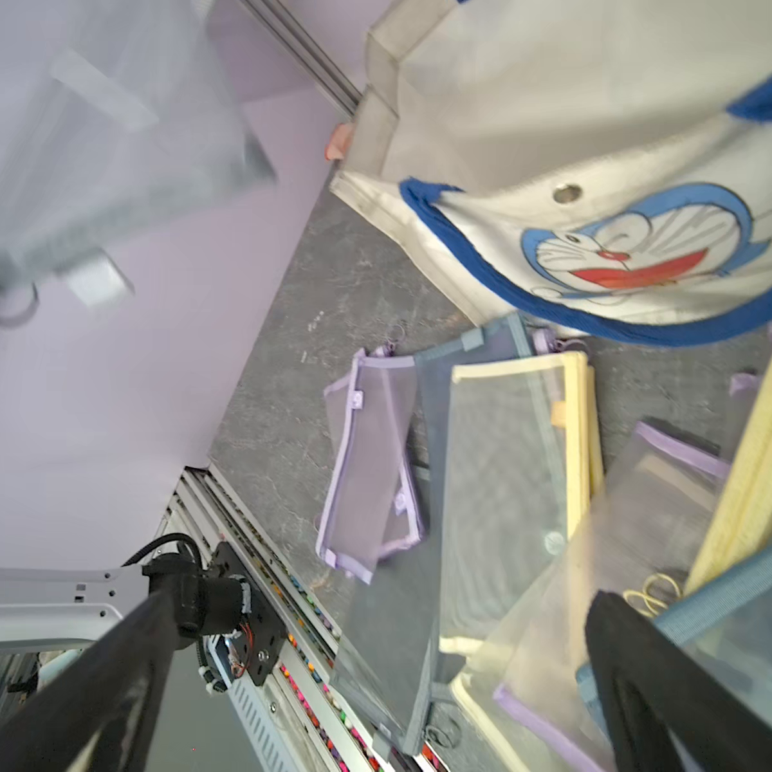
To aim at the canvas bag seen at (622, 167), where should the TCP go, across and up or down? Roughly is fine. 96 mm to the right; 80 mm up
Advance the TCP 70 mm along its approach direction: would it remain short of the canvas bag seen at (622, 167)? yes
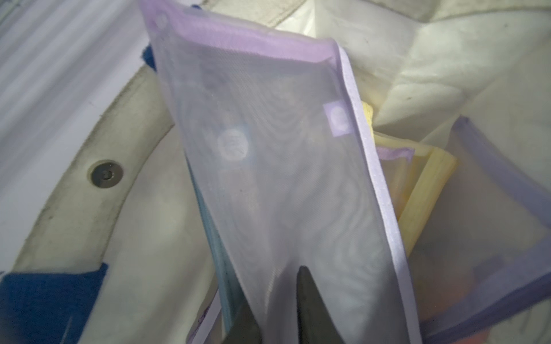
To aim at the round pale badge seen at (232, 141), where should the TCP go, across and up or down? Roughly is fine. 23 mm to the left; 55 mm up
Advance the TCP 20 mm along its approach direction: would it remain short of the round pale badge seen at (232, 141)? yes
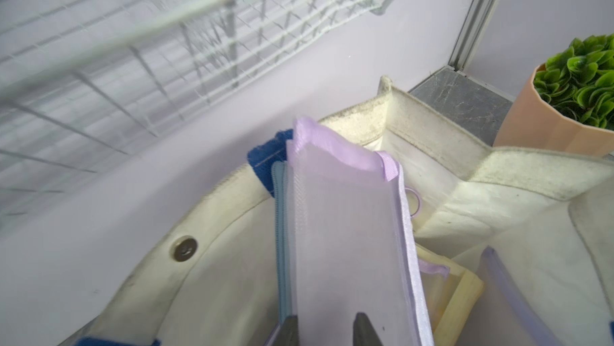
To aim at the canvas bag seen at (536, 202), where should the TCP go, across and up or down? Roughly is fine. 136 mm to the right; 22 mm up
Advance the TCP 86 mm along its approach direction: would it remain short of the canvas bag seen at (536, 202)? no
